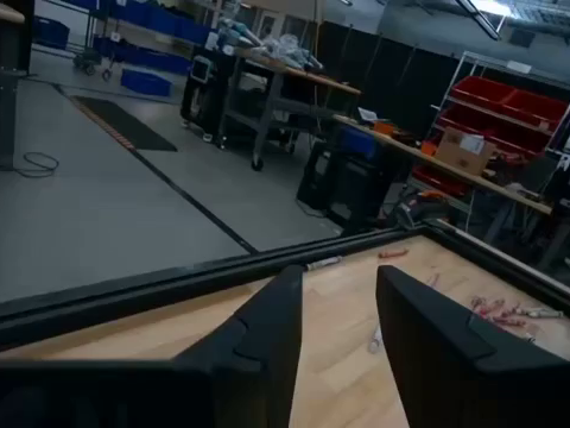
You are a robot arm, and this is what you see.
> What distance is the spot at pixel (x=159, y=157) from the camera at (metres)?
3.295 metres from the camera.
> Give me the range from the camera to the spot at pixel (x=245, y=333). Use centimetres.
6.6 centimetres, roughly.
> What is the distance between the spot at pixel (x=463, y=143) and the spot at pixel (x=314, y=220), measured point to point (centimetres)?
124.8 centimetres
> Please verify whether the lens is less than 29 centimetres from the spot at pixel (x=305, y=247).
No.
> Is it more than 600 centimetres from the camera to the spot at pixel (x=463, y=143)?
No.
